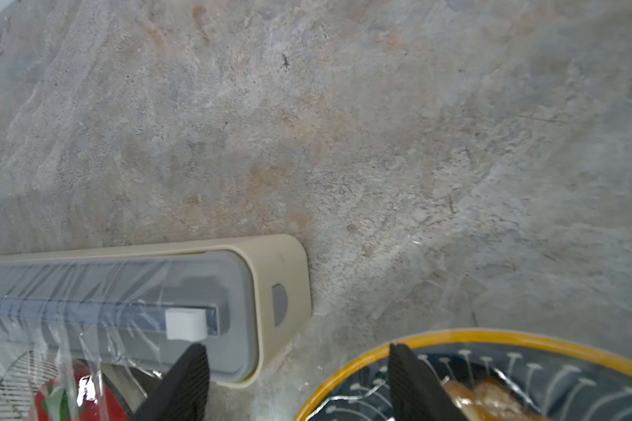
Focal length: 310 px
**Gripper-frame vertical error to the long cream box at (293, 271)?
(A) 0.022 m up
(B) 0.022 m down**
B

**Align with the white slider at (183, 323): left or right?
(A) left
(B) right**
A

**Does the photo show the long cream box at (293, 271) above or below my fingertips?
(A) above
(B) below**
A

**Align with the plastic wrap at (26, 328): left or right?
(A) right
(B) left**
B

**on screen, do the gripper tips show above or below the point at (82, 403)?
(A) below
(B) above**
B

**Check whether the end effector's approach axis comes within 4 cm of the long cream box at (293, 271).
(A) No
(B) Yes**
B

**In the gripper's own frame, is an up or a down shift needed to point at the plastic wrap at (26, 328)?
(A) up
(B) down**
B

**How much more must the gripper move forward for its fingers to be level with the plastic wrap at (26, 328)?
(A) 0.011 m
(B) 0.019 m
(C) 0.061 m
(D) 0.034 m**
C

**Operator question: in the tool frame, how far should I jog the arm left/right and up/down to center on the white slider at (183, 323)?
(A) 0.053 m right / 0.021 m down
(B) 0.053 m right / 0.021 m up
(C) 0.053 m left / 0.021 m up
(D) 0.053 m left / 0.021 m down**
D

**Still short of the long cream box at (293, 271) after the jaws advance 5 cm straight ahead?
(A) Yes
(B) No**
A

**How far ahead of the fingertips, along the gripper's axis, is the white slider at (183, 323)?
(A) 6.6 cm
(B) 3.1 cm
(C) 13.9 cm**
B

